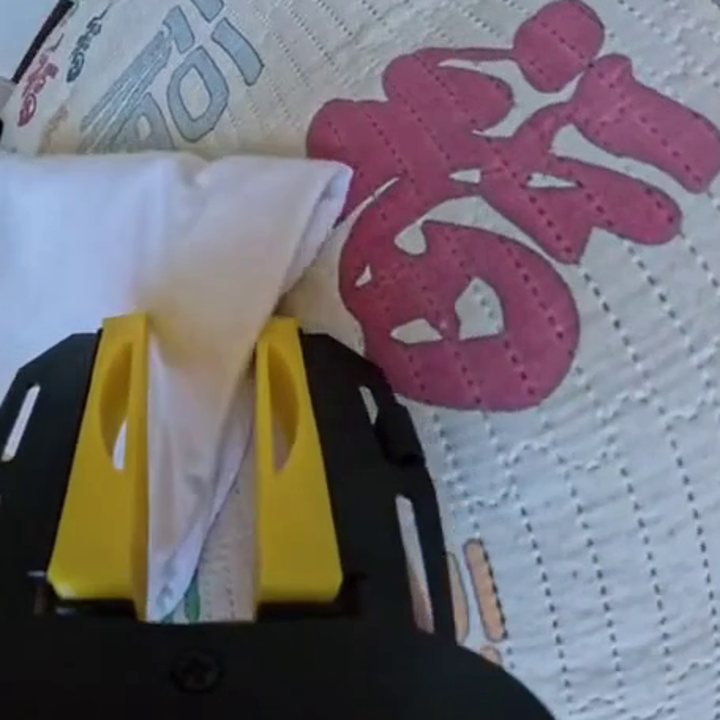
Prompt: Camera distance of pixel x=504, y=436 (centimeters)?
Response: ~10.6 cm.

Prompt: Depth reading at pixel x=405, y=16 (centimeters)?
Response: ~12.8 cm.

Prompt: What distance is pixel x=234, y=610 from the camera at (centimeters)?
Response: ~13.2 cm.

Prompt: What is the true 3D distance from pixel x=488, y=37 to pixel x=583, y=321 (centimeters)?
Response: ~8.7 cm.

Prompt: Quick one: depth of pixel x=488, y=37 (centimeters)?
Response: ~11.5 cm.

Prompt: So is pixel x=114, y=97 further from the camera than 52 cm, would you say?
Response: No.

